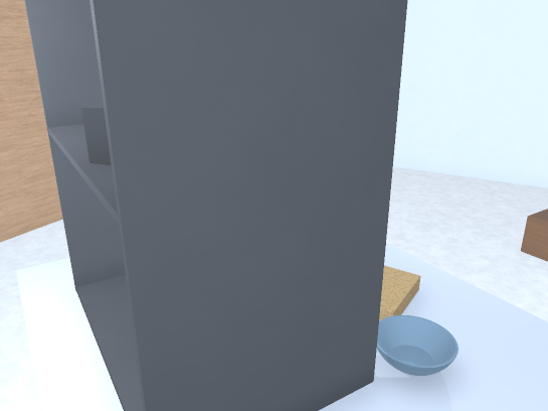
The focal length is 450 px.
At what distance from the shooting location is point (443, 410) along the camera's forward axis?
537 millimetres

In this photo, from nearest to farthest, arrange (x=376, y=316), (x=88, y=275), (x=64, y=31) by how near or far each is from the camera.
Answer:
(x=376, y=316), (x=64, y=31), (x=88, y=275)

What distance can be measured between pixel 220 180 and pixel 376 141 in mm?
176

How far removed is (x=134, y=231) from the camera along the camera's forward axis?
1.117 ft

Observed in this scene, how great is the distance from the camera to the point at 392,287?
2.418ft

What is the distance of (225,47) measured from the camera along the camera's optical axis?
0.336 m

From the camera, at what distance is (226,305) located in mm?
412

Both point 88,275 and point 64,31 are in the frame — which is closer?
point 64,31

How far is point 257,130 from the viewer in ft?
1.225

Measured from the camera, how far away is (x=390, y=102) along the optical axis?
1.468 feet

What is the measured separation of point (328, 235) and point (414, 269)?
458 millimetres

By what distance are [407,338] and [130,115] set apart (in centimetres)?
51.1

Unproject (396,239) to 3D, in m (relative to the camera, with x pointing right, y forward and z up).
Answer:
(0.759, 2.787, -0.208)

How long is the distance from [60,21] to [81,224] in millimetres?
319

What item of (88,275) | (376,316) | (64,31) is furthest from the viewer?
(88,275)

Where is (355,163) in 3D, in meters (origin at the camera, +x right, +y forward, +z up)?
(0.081, 0.446, 0.042)

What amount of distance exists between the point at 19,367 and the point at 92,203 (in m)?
1.340

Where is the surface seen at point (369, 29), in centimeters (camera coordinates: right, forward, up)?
(8.7, 40.5, 16.0)

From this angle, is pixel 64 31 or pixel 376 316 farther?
pixel 64 31

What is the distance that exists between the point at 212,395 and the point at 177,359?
65 mm

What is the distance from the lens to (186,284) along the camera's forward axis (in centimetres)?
38.1

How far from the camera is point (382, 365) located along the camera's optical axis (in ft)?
1.996
